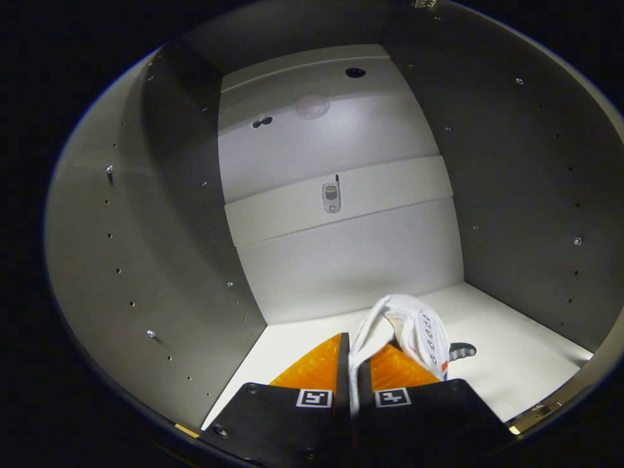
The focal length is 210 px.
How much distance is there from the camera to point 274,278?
322 millimetres

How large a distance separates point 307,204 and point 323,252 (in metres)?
0.083

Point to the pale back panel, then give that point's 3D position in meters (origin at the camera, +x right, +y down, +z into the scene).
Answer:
[337, 260], at (0.036, 0.043, 0.303)

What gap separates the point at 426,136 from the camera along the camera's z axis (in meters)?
0.262

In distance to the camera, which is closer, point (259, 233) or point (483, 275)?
point (483, 275)

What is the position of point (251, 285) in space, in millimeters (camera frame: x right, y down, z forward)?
(-102, 94, 330)

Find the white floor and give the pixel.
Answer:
(520, 351)

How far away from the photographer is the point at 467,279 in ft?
0.843

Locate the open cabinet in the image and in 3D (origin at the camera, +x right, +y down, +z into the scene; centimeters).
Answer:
[175, 247], at (-15.3, 1.4, 20.0)

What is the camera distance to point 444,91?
0.171 metres

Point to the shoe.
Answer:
(413, 331)

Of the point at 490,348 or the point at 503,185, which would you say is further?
the point at 503,185

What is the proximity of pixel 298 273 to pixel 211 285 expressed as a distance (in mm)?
130

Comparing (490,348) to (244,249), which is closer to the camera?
(490,348)

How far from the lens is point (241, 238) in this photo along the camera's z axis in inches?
12.79

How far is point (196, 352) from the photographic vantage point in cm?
16.2

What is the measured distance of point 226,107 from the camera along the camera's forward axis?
0.319m

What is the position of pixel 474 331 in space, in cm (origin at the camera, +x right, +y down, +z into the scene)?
(15.9, 11.6, 14.7)

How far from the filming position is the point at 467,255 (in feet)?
0.813

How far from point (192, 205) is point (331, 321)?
265 mm

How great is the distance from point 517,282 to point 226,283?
361 millimetres
